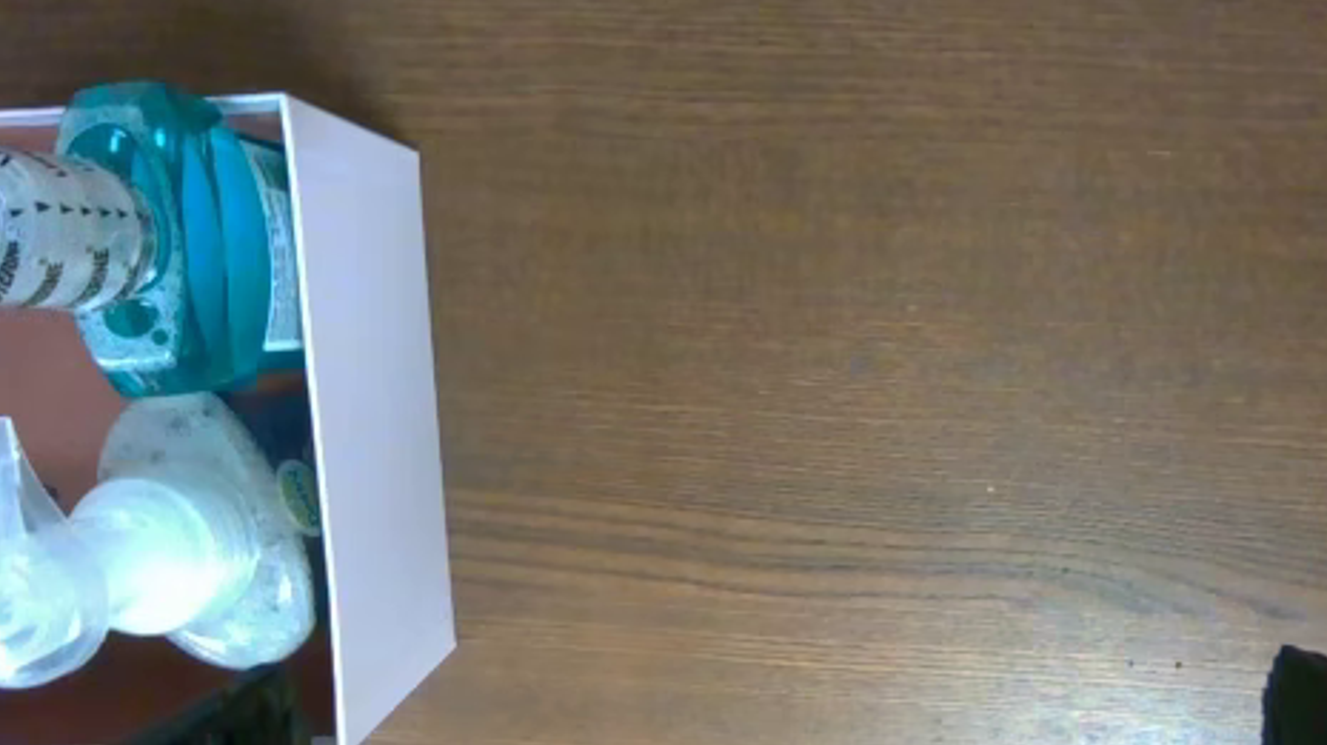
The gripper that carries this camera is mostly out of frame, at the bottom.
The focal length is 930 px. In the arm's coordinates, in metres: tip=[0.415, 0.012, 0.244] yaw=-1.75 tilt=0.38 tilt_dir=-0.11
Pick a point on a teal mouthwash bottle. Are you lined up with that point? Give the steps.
Teal mouthwash bottle: pixel (126, 232)
Spot straight below the gripper: (772, 439)
Offset right in the image ≈ -0.139 m
Offset up in the image ≈ 0.060 m
Image right, in the arm's axes = (cos(yaw), sin(yaw)) = (cos(-1.75), sin(-1.75)) = (-0.178, -0.984)
Image up, in the arm's axes = (-sin(yaw), cos(yaw)) = (0.984, -0.178)
Move = offset right * image right + offset up * image up = -0.139 * (-0.178, -0.984) + 0.060 * (0.984, -0.178) = (0.084, 0.126) m
Goal = tip + move = (0.415, 0.012) + (0.084, 0.126) = (0.499, 0.138) m
Distance to move = sqrt(0.084^2 + 0.126^2) = 0.151 m
Lined up (within 0.02 m)? 0.151 >= 0.02, so no
